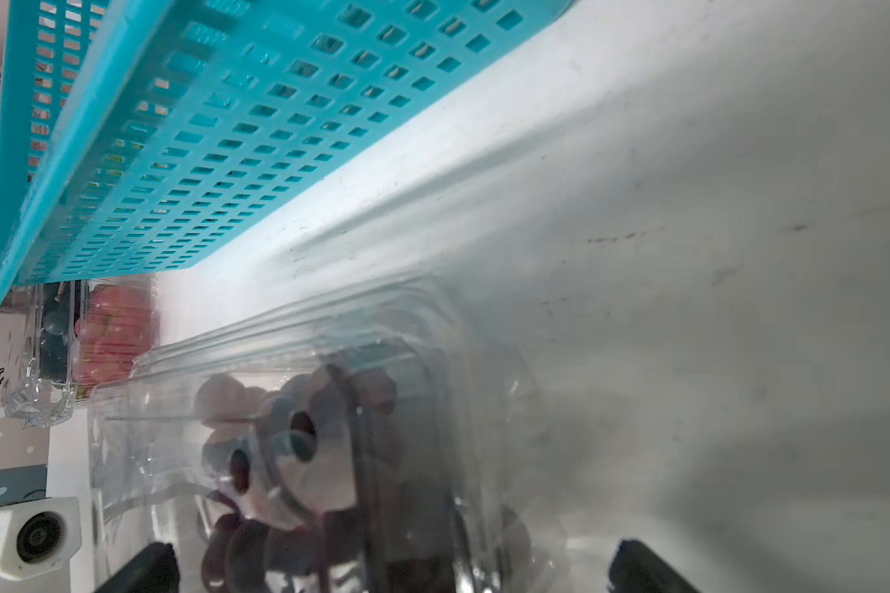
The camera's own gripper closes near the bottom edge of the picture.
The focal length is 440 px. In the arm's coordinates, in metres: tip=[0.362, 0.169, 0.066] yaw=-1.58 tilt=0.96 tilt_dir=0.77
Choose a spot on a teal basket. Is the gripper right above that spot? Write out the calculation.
Teal basket: at (245, 96)
Where the gripper would land: (520, 518)
Gap right in the picture ~ -0.039 m
Gap up in the picture ~ 0.111 m
Picture right, in the arm's axes = (cos(yaw), sin(yaw)) = (cos(-1.58), sin(-1.58)) = (-0.009, -1.000)
Picture up, in the arm's axes = (-sin(yaw), cos(yaw)) = (1.000, -0.009)
Move = gap right * picture right + gap up * picture up = -0.039 * (-0.009, -1.000) + 0.111 * (1.000, -0.009) = (0.111, 0.038) m
New position = tip + move = (0.362, 0.169) + (0.111, 0.038) = (0.473, 0.207) m
Distance to move = sqrt(0.111**2 + 0.038**2) = 0.117 m
Lined up (within 0.02 m)? 0.117 >= 0.02, so no
